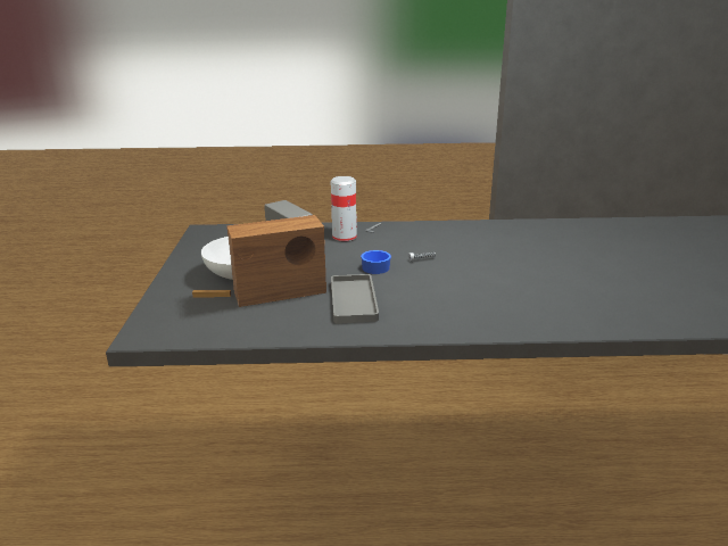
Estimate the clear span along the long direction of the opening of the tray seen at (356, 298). 14.7 cm
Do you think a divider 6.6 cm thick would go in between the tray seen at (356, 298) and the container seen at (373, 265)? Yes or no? no
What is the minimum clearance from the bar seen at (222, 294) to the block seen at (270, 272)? 0.7 cm
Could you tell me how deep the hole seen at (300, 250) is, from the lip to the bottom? 5.9 cm
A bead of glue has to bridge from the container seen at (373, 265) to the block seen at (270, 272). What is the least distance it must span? 9.2 cm
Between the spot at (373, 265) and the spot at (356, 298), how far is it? 11.1 cm
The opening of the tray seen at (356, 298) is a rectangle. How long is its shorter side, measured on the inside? 6.8 cm
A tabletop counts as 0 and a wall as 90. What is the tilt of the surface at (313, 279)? 90°
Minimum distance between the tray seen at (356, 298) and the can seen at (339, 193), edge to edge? 19.0 cm
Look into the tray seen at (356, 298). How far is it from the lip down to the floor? 1.1 cm
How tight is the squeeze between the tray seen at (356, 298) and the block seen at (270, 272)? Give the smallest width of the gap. 0.9 cm
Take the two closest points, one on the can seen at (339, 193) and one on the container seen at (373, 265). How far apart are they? 11.6 cm
